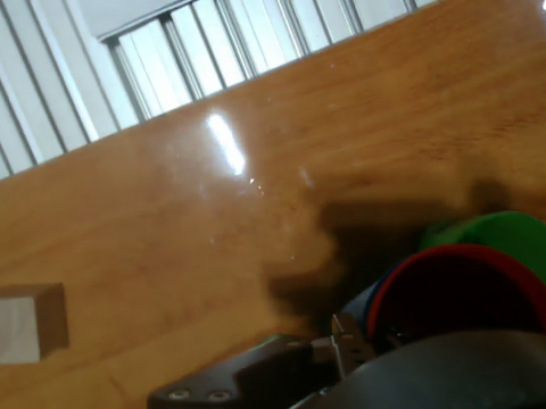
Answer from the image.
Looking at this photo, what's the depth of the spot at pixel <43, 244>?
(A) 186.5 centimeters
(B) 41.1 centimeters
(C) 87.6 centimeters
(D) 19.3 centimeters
B

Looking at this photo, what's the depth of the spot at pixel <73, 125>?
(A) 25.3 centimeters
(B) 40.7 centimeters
B

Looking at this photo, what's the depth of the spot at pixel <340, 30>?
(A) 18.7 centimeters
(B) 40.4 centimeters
B

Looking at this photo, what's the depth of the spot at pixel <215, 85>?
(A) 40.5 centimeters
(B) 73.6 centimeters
A

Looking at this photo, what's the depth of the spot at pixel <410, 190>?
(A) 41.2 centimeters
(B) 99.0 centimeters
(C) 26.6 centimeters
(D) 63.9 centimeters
A

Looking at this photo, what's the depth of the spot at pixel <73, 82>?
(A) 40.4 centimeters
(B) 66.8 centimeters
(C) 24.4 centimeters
A

